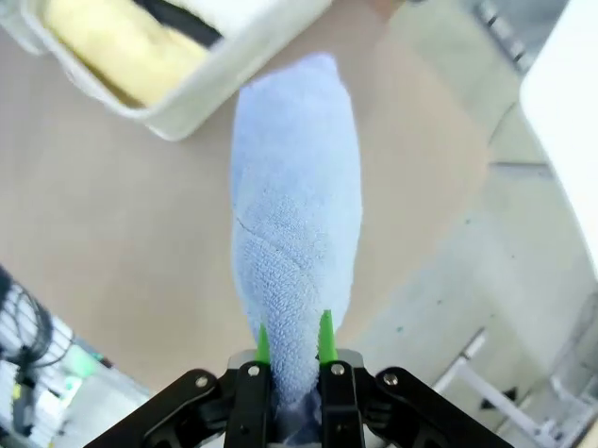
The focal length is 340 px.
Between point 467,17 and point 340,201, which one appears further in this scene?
point 467,17

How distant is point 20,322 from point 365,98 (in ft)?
2.359

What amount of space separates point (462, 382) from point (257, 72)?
80.53 inches

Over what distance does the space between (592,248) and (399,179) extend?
55.9cm

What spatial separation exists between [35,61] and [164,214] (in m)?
0.285

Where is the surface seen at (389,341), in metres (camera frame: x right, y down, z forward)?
(0.441, 0.575, 1.572)

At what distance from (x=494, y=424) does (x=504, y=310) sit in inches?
41.89

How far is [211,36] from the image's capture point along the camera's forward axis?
29.8 centimetres

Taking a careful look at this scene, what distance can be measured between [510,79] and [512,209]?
706 mm

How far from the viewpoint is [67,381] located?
501 millimetres

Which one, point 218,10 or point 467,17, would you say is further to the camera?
point 467,17

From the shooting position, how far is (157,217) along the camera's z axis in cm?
38.7

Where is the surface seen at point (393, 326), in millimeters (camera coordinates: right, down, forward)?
(457, 494, 1561)

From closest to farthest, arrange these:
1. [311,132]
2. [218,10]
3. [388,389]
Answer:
[388,389]
[311,132]
[218,10]

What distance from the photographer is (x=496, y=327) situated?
173.1 cm

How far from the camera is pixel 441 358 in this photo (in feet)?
5.488

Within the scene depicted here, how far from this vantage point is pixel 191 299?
41.2 cm

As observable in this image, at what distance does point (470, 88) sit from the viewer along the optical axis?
141.9 centimetres

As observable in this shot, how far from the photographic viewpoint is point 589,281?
194.3cm

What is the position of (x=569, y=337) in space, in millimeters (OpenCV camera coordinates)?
(2134, 879, 1993)

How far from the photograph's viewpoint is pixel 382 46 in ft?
1.319

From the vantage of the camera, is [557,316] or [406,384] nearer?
[406,384]

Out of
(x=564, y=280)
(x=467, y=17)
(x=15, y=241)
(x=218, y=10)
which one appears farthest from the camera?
(x=564, y=280)
